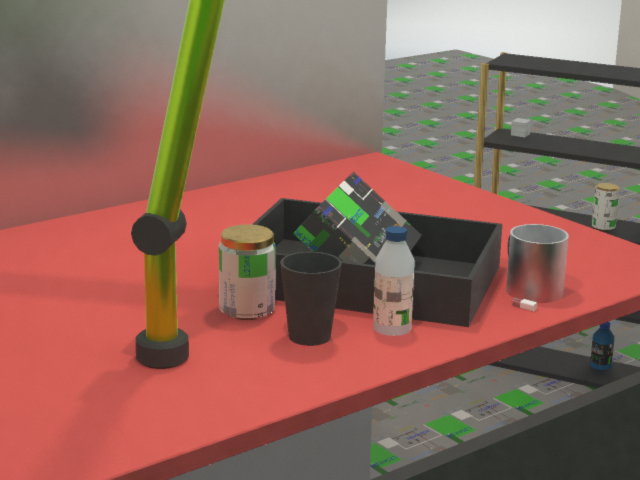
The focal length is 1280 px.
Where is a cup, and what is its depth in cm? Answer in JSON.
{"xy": [310, 295], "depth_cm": 176.1}
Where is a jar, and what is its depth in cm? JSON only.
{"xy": [247, 272], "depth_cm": 184.4}
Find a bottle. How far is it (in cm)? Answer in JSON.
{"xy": [393, 285], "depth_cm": 180.8}
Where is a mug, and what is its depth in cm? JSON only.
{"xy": [536, 262], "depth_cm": 193.7}
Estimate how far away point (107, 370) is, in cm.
171.1
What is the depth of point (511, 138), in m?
3.633
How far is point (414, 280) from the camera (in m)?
1.869
